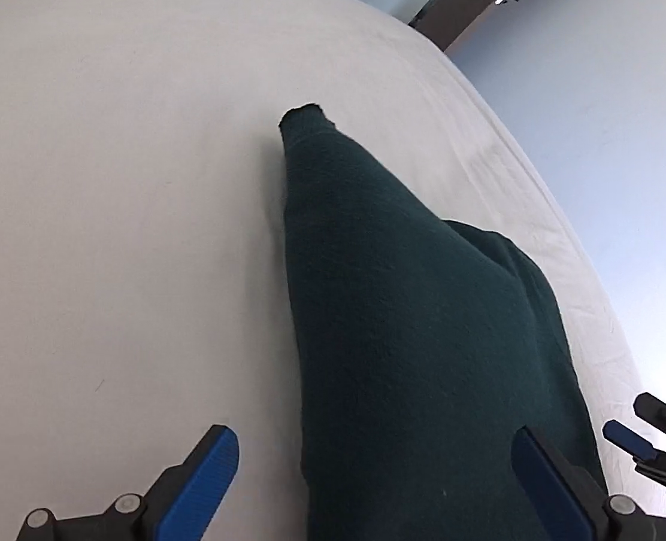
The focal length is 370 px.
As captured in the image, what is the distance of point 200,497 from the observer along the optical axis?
0.252ft

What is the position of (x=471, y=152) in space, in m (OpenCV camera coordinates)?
(0.206, -0.187, 0.519)

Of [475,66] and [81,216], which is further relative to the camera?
[475,66]

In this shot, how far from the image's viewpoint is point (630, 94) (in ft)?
3.545

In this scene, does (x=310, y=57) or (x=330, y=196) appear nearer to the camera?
(x=330, y=196)

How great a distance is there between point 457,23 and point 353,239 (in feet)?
7.870

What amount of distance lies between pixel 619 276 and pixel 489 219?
3.816 feet

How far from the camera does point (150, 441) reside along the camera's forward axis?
129mm

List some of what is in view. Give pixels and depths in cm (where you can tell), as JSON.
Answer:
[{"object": "white-sheeted bed", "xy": [74, 209], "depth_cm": 17.1}, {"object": "folded dark green knitted garment", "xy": [421, 389]}]

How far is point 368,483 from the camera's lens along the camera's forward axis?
13.3cm

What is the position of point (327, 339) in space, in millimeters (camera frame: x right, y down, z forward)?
(-2, 32, 169)

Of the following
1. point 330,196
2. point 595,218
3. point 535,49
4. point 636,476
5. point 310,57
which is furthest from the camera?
point 535,49

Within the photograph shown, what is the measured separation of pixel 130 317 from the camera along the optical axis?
157 mm

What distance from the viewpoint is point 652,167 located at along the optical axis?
1.007 meters

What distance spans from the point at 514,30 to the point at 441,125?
1.865 m

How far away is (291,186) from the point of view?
0.230 m

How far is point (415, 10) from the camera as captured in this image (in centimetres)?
311.9

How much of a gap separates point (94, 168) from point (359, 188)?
0.554 feet
